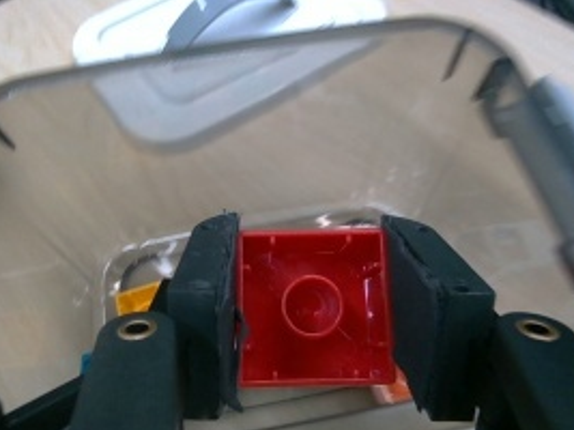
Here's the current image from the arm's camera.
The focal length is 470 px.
- What's nearer the camera in this picture, pixel (29, 244) or pixel (465, 289)? Answer in a sentence.
- Pixel (465, 289) is closest.
- distance from camera to pixel (11, 222)? Use centimeters. Tell me briefly.
- Depth: 20.6 cm.
- Under 10 cm from the camera, pixel (560, 297)?
- no
- Checking: how far is pixel (69, 24) from my camera right now? Use centimeters. Tell me briefly.
- Approximately 41.4 cm.
- How far is it from pixel (454, 304) over to pixel (69, 24)? Use centimeters. Answer in a sentence.
- They're about 44.7 cm apart.
- Which one is more in the foreground, pixel (454, 304) or pixel (127, 108)? Answer in a sentence.
- That would be pixel (454, 304).
- I need the actual distance from pixel (560, 297) to pixel (127, 108), not the on-screen one. Use centimeters. Answer in a sentence.
- I'd say 20.2 cm.
